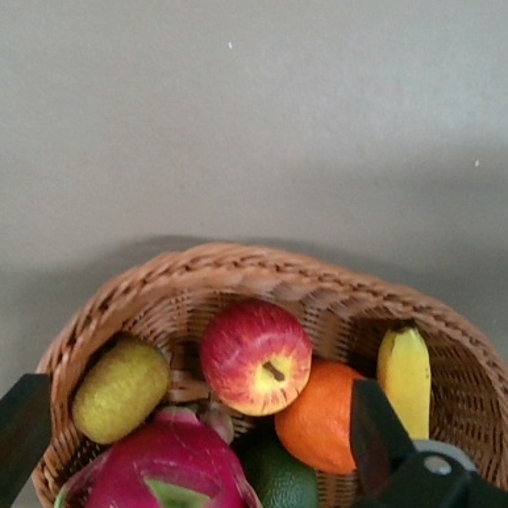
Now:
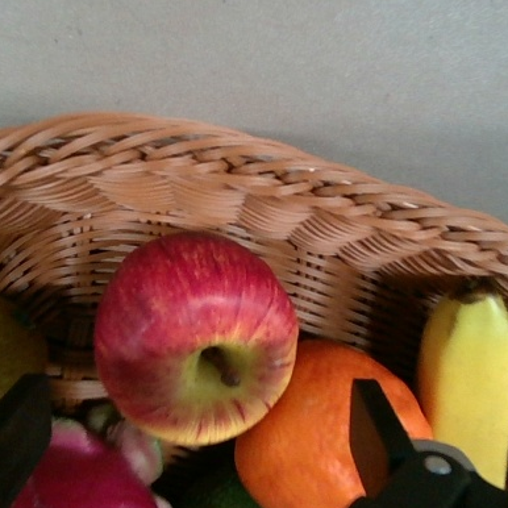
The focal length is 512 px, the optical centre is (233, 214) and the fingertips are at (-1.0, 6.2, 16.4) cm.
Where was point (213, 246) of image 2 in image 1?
[267, 307]
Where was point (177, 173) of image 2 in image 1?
[250, 272]
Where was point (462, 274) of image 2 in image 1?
[396, 318]
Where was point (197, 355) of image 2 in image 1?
[262, 365]
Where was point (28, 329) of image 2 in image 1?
[162, 356]
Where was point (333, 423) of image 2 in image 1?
[332, 400]
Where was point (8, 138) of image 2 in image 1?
[172, 260]
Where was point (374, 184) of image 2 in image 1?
[349, 274]
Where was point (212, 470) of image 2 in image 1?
[260, 439]
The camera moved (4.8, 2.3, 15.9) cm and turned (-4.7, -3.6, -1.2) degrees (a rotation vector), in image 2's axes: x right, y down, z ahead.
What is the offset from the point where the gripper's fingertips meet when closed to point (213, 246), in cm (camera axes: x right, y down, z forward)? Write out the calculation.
Match in image 1: (267, 307)
Lens distortion: small
Without the rotation = (267, 307) rotated by (4.7, 3.6, 1.2) degrees = (297, 266)
Parallax in x = 297 − 213 = 84 px
Pixels from centre = 297 − 233 = 64 px
Depth = (focal length × move right − pixels from centre × move ahead) ÷ parallax = (512 × 4.8 − 64 × 15.9) ÷ 84 = (2457.6 − 1017.6) ÷ 84 = 1440 ÷ 84 = 17.1 cm
Right of the camera = (x − centre x) × depth ÷ focal length = (213 − 233) × 17.1 ÷ 512 = -0.7 cm
Down from the camera = (y − centre y) × depth ÷ focal length = (246 − 214) × 17.1 ÷ 512 = 1.1 cm
From the fingertips = (right, down, depth) − fingertips = (-0.7, 1.1, 17.1) − (-1.0, 6.2, 16.4) = (0.3, -5.1, 0.7) cm
Is that point where the fingertips would close? no
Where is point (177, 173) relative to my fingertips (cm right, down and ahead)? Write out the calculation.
Match in image 1: (250, 272)
Lens distortion: small
Without the rotation = (250, 272) rotated by (4.7, 3.6, 1.2) degrees = (281, 231)
Parallax in x = 281 − 177 = 104 px
Pixels from centre = 281 − 233 = 48 px
Depth = (focal length × move right − pixels from centre × move ahead) ÷ parallax = (512 × 4.8 − 48 × 15.9) ÷ 104 = (2457.6 − 763.2) ÷ 104 = 1694.4 ÷ 104 = 16.3 cm
Right of the camera = (x − centre x) × depth ÷ focal length = (177 − 233) × 16.3 ÷ 512 = -1.8 cm
Down from the camera = (y − centre y) × depth ÷ focal length = (173 − 214) × 16.3 ÷ 512 = -1.3 cm
From the fingertips = (right, down, depth) − fingertips = (-1.8, -1.3, 16.3) − (-1.0, 6.2, 16.4) = (-0.8, -7.5, -0.1) cm
Is that point where the fingertips would close? no
